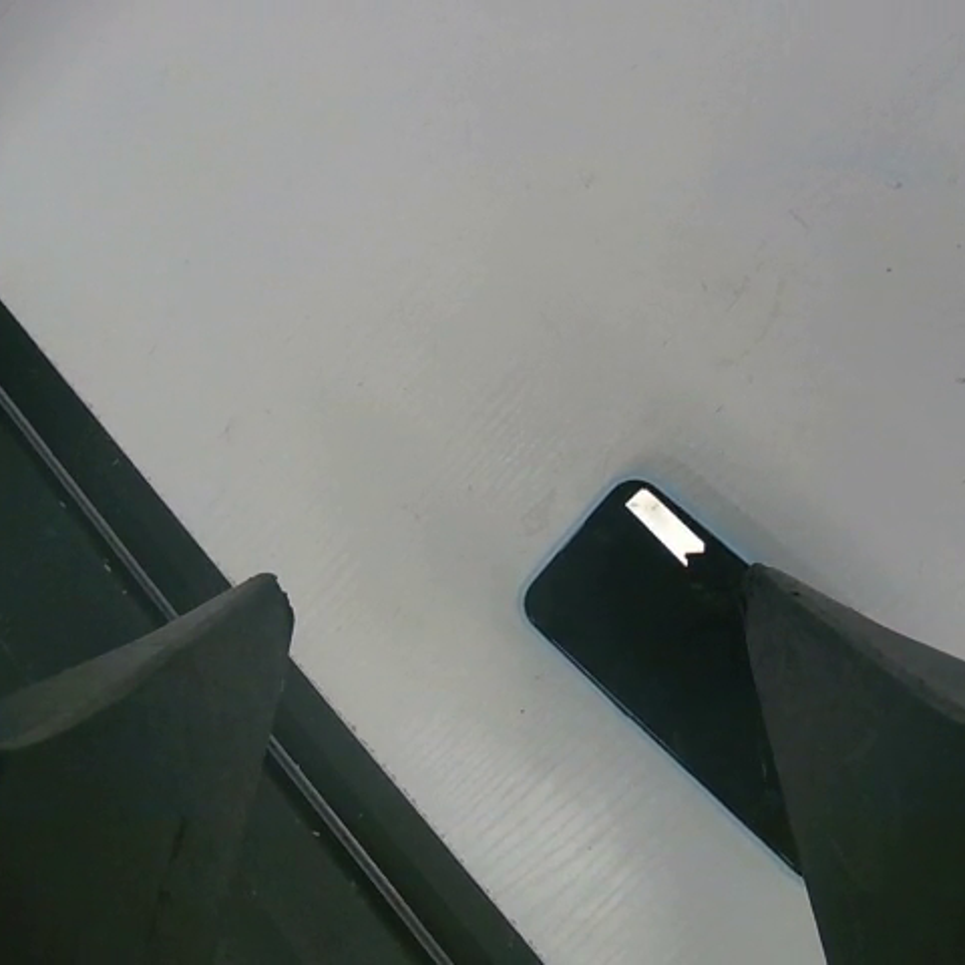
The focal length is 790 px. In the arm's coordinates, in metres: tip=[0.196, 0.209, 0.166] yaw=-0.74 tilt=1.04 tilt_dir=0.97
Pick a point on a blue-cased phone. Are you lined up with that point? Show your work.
Blue-cased phone: pixel (650, 636)
Spot straight below the gripper: (609, 594)
Gap right in the picture ≈ 0.015 m
Gap up in the picture ≈ -0.015 m
Picture right, in the arm's axes = (cos(yaw), sin(yaw)) = (cos(-0.74), sin(-0.74)) = (0.738, -0.674)
Picture up, in the arm's axes = (-sin(yaw), cos(yaw)) = (0.674, 0.738)
Move = gap right · picture right + gap up · picture up = 0.015 · (0.738, -0.674) + (-0.015) · (0.674, 0.738) = (0.001, -0.021) m
Target = tip + move = (0.196, 0.209) + (0.001, -0.021) = (0.197, 0.188) m
Length of the move = √(0.001² + (-0.021)²) = 0.021 m
Lined up (within 0.02 m)? 0.021 ≥ 0.02, so no
